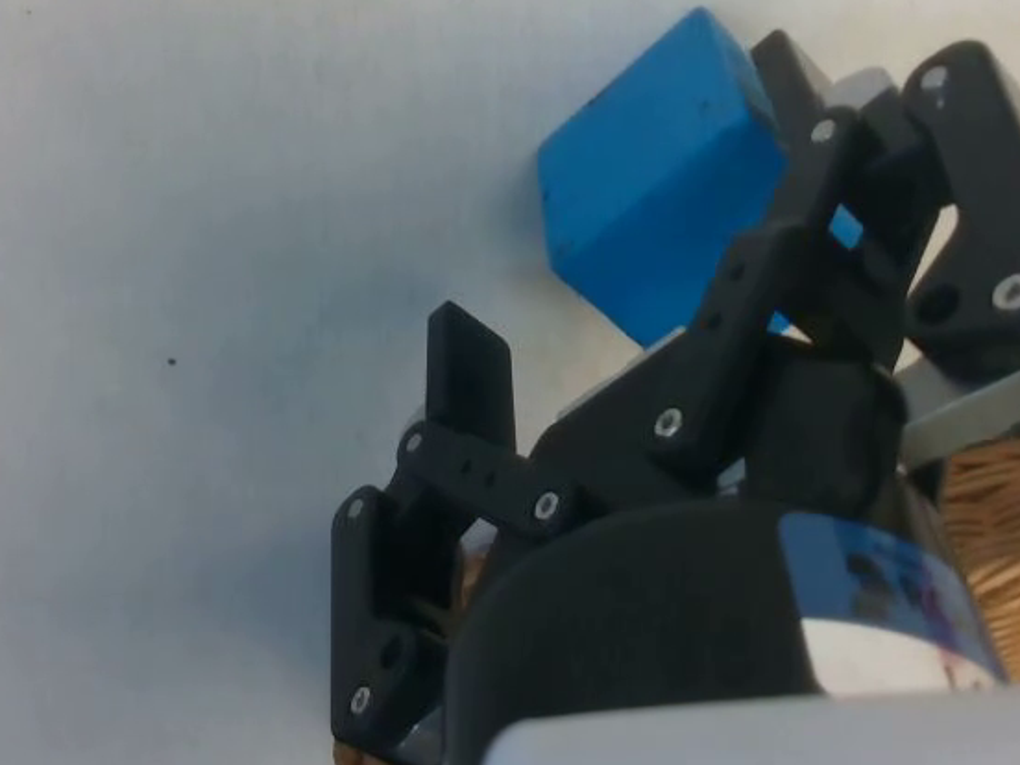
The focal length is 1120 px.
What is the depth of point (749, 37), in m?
0.25
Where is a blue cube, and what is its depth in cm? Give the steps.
Position in the image: (655, 169)
Edge pixels: (562, 278), (767, 96)
Size in the image = √((767 - 562)² + (278 - 96)²) = 274 px
Actual size ≈ 5.3 cm
Distance from the camera = focal length · actual size / size in the image = 1120 · 5.3 / 274 = 21.7 cm
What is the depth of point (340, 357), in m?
0.31
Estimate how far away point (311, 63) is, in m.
0.25
